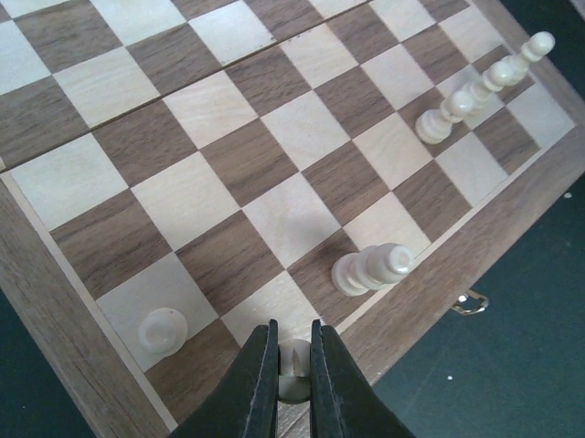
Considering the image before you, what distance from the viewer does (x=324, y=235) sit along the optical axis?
149 millimetres

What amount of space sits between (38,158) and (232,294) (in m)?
0.087

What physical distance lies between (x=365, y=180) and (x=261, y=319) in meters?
0.075

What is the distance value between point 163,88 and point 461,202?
0.471 ft

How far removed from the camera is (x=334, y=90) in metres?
0.169

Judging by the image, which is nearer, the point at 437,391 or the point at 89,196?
the point at 89,196

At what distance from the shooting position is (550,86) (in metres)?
0.205

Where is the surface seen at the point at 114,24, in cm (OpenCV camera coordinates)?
(-7.7, -8.5, 15.3)

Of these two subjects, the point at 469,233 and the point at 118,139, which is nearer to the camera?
the point at 118,139

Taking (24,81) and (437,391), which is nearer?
(24,81)

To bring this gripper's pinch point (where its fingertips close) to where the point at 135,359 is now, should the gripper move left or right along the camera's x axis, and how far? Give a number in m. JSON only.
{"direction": "left", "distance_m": 0.054}

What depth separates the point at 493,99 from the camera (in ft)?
0.630

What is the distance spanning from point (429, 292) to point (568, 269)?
11.1cm

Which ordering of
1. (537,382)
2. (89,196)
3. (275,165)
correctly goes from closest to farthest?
(89,196) < (275,165) < (537,382)

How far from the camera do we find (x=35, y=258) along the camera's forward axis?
0.398 feet

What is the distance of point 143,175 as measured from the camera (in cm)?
13.8

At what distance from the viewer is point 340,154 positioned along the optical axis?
161 millimetres

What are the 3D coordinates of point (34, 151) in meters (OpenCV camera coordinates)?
(-0.096, -0.026, 0.131)

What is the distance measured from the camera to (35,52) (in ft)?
0.464

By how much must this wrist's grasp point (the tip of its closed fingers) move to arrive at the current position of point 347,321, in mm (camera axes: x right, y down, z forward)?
(21, 6, 46)

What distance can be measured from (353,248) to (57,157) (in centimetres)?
12.0

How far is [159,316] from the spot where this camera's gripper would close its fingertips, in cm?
5.4

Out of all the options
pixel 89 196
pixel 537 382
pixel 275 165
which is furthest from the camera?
pixel 537 382

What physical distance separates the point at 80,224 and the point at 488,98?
191mm

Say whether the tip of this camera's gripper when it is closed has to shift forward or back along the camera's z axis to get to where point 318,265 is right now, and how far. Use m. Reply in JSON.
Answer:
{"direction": "forward", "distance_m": 0.049}

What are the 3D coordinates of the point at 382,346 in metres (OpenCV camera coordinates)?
(0.035, 0.050, 0.142)

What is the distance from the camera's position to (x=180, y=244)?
13.4cm
